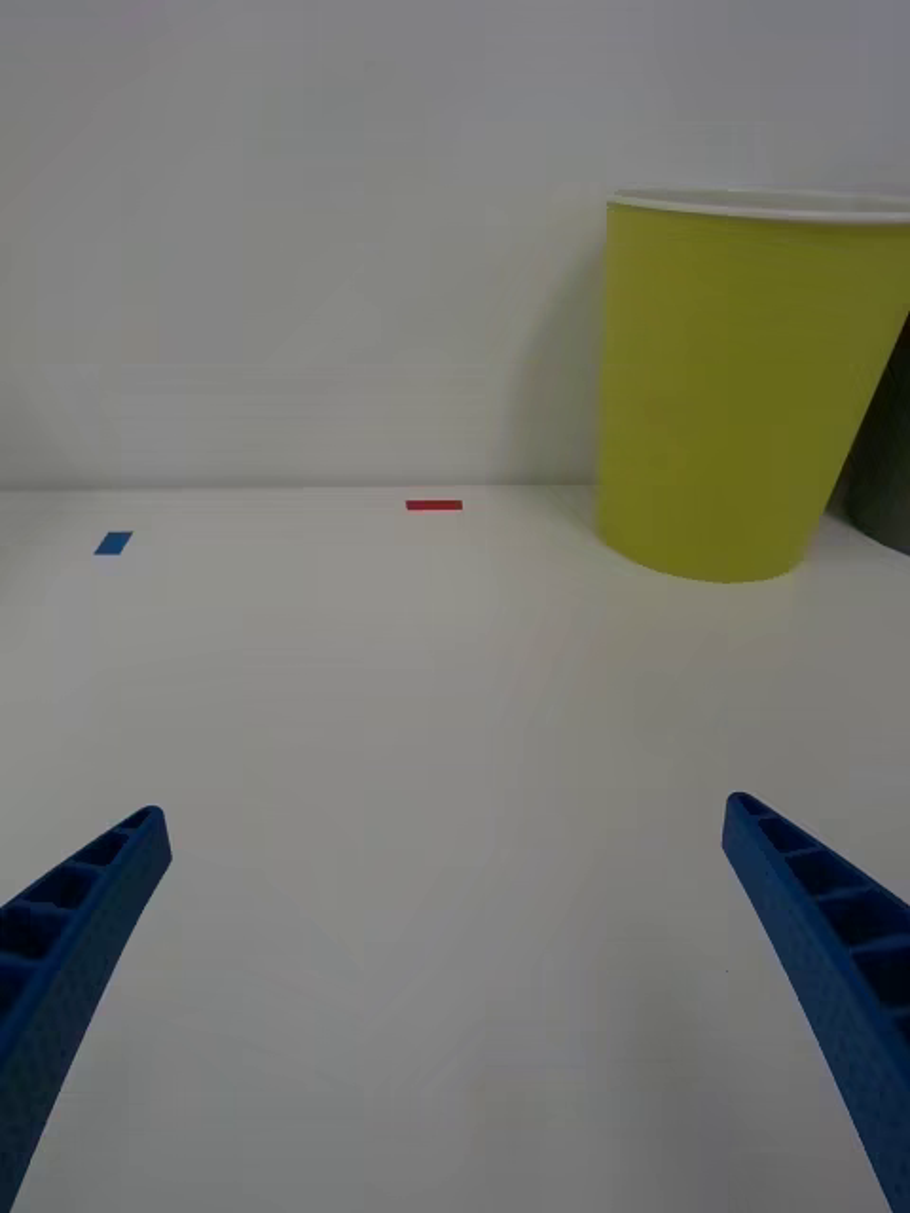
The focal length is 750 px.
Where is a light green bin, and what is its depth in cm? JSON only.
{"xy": [742, 378], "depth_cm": 42.9}
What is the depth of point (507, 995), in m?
0.26
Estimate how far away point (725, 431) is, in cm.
45.1
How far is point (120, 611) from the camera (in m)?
0.47
